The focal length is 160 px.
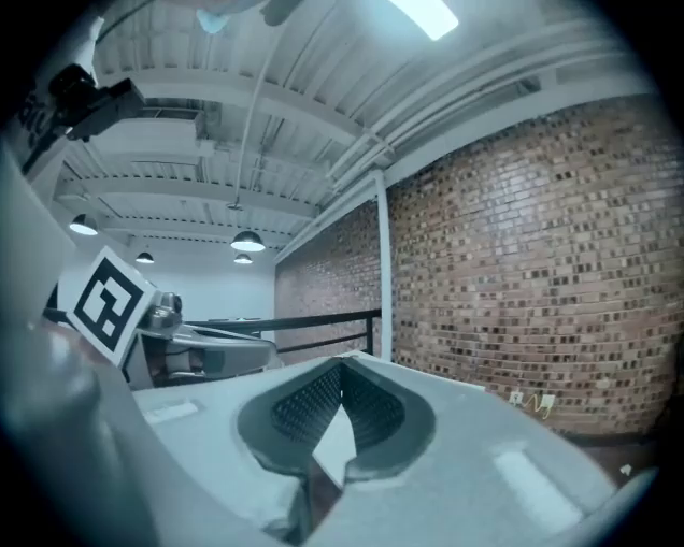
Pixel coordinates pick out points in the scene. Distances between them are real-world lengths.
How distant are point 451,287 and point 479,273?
0.791ft

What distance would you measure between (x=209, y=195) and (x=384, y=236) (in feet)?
8.950

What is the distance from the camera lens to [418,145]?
140.0 centimetres

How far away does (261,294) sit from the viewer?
5.426 metres

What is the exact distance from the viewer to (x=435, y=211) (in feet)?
4.207

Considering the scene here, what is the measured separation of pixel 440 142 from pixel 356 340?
2420mm

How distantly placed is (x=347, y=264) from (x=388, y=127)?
1776mm

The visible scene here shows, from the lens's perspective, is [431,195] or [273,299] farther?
[273,299]

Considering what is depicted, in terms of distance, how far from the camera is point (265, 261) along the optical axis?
5583 millimetres

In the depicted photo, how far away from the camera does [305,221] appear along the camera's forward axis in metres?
3.875

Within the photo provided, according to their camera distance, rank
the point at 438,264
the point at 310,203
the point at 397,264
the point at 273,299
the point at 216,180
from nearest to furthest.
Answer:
the point at 438,264 < the point at 397,264 < the point at 216,180 < the point at 310,203 < the point at 273,299

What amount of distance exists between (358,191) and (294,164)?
3.025 ft

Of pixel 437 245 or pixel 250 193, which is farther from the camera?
pixel 250 193

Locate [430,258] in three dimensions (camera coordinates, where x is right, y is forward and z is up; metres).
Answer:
(0.769, 1.307, 0.131)

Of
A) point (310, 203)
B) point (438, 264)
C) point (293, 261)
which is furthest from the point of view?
point (293, 261)

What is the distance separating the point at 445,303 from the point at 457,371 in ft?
1.823

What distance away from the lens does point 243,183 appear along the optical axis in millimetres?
2267

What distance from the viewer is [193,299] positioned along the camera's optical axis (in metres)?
4.020

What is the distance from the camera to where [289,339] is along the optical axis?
4192mm

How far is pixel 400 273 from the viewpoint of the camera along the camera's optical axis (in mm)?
1560

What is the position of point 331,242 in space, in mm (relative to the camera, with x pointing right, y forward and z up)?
(-171, 2690, 522)

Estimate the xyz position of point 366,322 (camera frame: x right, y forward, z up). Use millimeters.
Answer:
(244, 1590, -499)
